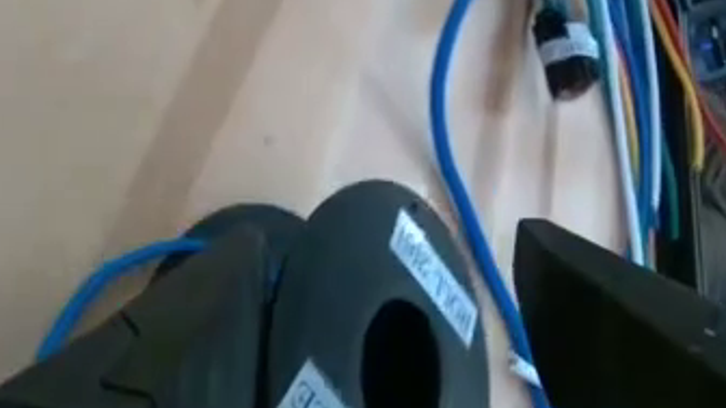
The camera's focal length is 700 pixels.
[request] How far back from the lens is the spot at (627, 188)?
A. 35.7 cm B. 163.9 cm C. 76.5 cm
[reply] A
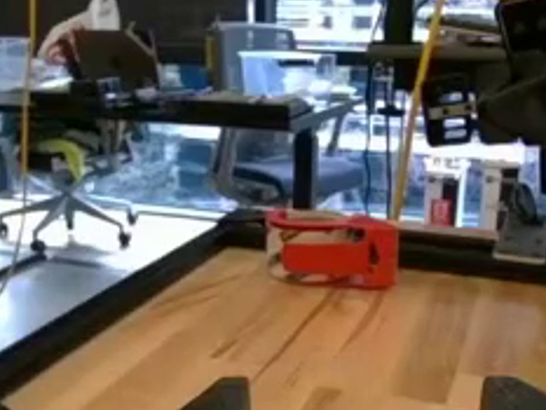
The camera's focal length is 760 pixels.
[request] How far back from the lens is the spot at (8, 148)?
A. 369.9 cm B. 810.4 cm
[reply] A
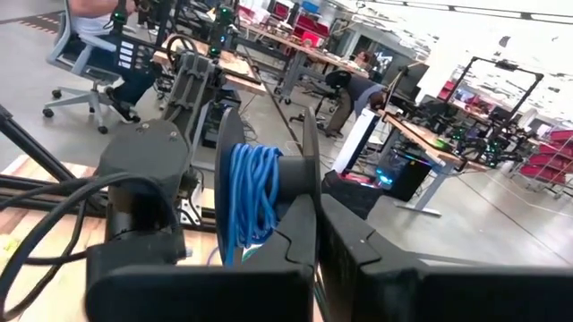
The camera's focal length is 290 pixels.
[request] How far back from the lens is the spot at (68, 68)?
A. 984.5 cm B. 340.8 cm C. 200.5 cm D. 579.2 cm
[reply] C
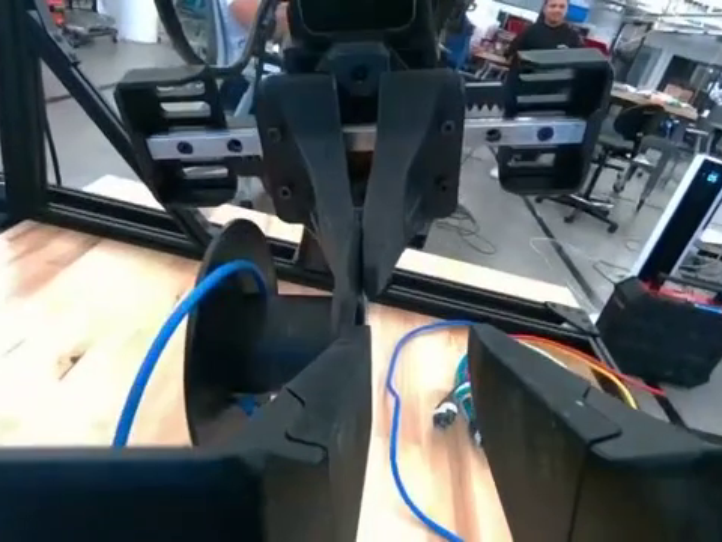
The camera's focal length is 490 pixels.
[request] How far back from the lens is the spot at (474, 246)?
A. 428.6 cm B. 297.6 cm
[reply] B
